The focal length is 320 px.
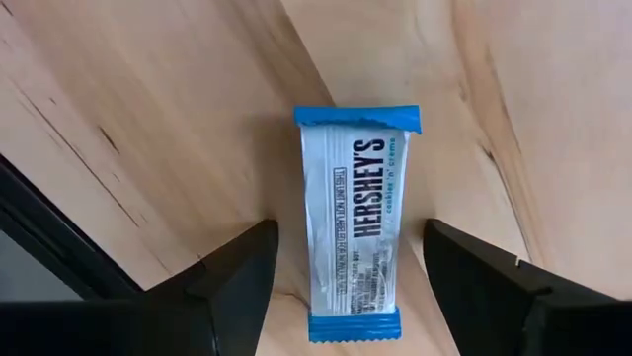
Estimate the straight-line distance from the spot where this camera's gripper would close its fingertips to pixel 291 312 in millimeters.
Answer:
36

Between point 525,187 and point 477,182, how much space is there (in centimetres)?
1.5

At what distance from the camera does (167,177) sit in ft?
0.291

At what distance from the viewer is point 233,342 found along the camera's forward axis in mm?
69

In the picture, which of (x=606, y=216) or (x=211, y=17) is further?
(x=606, y=216)

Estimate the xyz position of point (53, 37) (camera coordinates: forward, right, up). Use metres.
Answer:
(0.073, -0.062, 0.032)

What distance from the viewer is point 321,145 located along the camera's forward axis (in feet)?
0.255

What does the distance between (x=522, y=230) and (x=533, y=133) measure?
0.033 metres

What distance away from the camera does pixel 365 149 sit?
79 millimetres

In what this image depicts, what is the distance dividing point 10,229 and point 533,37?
5.99 inches

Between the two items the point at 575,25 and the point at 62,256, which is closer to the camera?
the point at 575,25

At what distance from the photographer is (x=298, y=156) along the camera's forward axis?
88mm

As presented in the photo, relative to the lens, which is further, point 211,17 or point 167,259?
point 167,259

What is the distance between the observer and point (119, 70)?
0.251ft

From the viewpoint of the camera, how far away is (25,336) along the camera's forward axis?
0.117 ft

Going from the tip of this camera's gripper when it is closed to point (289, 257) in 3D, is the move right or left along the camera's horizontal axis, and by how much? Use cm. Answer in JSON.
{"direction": "left", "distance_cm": 2.1}

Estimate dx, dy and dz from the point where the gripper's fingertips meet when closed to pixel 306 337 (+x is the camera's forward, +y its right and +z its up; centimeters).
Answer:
(0.9, -1.6, -4.0)

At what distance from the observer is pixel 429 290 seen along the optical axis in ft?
0.362

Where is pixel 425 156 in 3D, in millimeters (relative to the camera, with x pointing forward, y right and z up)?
(89, 29, 6)

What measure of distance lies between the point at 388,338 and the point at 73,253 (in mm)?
101

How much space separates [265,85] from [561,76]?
7.5 cm

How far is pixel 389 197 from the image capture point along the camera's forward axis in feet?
0.278

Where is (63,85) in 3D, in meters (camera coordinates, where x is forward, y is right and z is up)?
(0.077, -0.063, 0.023)

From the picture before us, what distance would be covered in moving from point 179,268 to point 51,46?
0.068 metres

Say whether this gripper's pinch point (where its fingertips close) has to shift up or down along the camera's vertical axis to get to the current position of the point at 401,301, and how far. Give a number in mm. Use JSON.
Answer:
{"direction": "down", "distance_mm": 24}
